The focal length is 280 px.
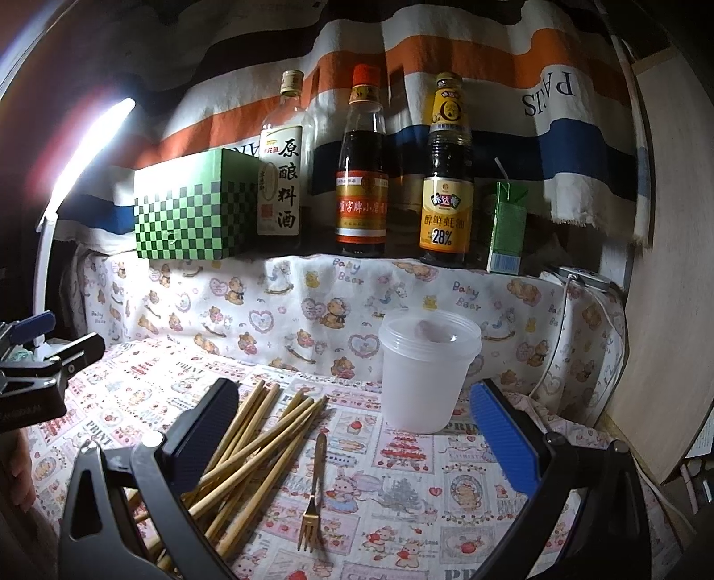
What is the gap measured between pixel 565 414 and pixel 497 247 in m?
0.28

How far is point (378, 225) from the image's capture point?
31.5 centimetres

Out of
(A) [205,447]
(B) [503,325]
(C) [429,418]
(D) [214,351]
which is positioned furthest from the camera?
(D) [214,351]

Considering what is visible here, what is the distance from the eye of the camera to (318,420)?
0.839 feet

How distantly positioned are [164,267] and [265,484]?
332 millimetres

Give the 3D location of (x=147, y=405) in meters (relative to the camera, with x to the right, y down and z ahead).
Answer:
(-0.234, 0.118, 0.226)

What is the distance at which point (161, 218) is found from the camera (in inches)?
11.23

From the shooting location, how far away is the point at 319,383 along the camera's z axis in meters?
0.32

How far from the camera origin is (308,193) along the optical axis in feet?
1.10

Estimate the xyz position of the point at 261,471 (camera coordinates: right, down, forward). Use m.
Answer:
(-0.076, 0.139, 0.183)

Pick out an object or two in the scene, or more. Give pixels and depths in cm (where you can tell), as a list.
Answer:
- wooden panel (670, 268)
- small gold fork (313, 495): 16.2 cm
- translucent plastic cup (426, 370): 21.3 cm
- green carton (507, 228): 27.2 cm

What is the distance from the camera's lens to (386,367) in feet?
0.81

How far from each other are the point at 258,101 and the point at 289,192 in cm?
20.4

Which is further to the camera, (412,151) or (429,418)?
(412,151)

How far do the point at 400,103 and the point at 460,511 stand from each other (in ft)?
1.45

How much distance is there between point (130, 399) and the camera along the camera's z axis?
225mm

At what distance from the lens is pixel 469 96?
25.8 cm
